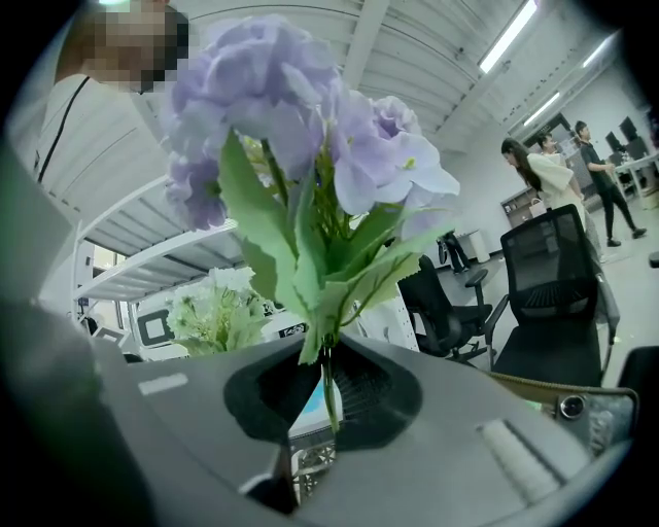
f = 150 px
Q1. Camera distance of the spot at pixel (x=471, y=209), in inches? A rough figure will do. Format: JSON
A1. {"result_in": 92}

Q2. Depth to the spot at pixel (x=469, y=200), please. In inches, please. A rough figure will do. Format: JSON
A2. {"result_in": 92}

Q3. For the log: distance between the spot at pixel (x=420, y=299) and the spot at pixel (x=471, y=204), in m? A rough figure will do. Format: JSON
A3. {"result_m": 2.89}

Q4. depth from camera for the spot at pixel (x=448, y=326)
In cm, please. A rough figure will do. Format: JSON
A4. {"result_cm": 73}

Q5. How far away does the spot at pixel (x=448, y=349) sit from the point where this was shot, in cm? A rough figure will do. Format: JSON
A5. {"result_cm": 73}

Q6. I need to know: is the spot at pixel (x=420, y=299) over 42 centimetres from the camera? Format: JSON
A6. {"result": true}

